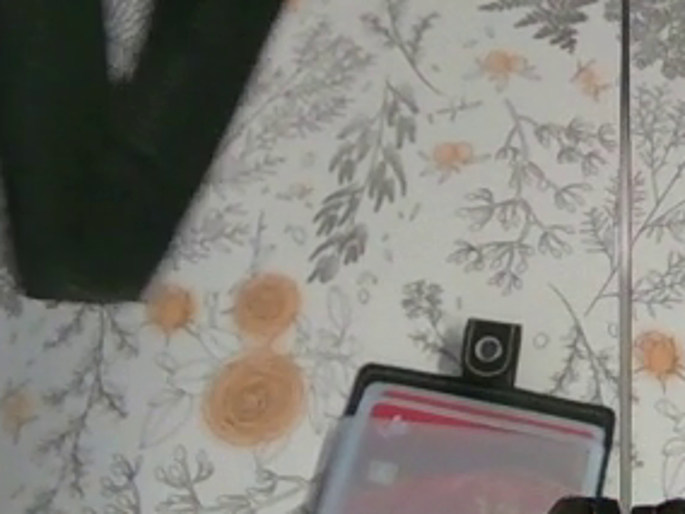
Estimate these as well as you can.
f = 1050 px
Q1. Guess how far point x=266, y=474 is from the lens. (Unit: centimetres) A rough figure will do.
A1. Approximately 42cm.

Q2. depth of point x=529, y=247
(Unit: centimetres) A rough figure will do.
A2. I'd say 45cm.

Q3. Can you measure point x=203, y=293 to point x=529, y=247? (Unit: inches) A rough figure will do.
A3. They're about 5in apart.

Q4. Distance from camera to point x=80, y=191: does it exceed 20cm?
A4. No

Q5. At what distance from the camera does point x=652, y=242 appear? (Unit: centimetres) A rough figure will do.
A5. Estimated at 44cm.

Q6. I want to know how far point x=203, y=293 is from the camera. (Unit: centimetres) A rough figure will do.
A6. Point x=203, y=293 sits about 47cm away.

